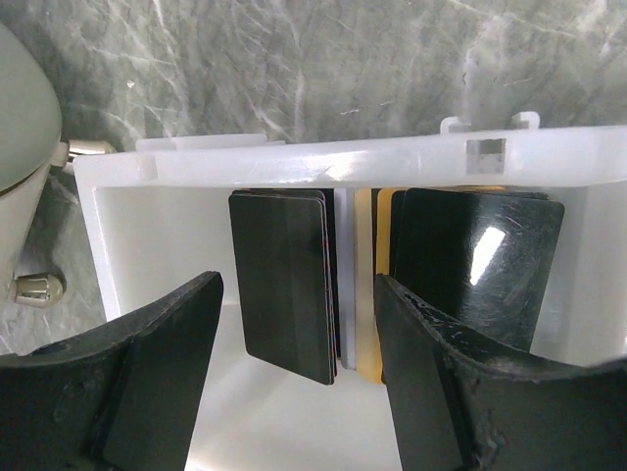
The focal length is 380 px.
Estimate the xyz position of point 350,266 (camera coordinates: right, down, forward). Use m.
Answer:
(0.015, 0.011, 0.150)

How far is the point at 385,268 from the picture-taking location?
0.142m

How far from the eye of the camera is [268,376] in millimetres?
188

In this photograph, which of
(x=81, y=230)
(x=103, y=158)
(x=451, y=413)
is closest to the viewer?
(x=451, y=413)

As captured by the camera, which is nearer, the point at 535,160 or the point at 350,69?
the point at 535,160

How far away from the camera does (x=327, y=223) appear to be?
5.64 inches

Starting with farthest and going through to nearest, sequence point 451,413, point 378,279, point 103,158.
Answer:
1. point 378,279
2. point 103,158
3. point 451,413

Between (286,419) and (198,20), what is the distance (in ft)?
0.613

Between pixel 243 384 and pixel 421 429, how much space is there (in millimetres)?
114

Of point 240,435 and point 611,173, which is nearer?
point 611,173

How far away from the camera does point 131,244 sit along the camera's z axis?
133 mm

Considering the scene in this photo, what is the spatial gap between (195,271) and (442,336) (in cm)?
11.1

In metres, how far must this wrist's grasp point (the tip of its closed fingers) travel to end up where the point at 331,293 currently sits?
0.007

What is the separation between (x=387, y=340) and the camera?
4.95 inches

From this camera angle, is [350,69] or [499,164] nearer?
[499,164]

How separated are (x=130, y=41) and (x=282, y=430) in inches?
8.09

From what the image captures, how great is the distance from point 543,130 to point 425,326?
0.162 feet

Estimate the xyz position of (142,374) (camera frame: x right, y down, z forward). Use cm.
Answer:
(-3.7, 3.0, 8.3)

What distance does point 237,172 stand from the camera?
3.84 inches

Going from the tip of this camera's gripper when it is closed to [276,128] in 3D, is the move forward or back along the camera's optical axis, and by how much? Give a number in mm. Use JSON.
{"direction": "forward", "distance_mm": 28}

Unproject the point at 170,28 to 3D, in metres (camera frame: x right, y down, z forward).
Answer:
(-0.070, -0.103, 0.188)

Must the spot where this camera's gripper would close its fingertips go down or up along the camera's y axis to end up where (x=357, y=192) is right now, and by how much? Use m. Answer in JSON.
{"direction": "up", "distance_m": 0.035}

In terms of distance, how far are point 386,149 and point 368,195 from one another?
2.22 inches

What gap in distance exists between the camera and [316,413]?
0.168m

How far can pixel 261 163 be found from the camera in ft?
0.308

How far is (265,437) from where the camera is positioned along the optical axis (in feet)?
0.512

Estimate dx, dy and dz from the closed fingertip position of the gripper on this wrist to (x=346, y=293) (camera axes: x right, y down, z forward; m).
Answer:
(0.012, 0.004, 0.006)
